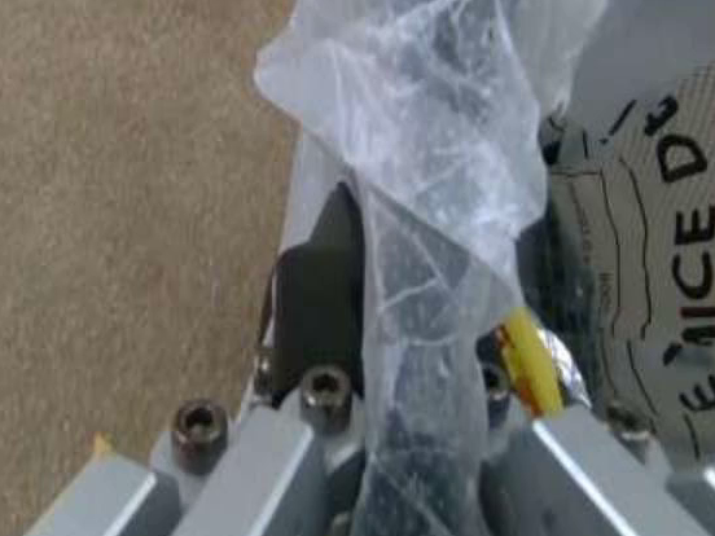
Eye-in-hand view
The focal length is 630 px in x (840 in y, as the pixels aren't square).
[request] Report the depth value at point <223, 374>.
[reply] ~38.8 cm
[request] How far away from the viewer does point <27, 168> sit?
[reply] ~39.8 cm
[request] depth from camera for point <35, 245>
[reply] ~38.4 cm
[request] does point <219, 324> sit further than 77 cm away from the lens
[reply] no
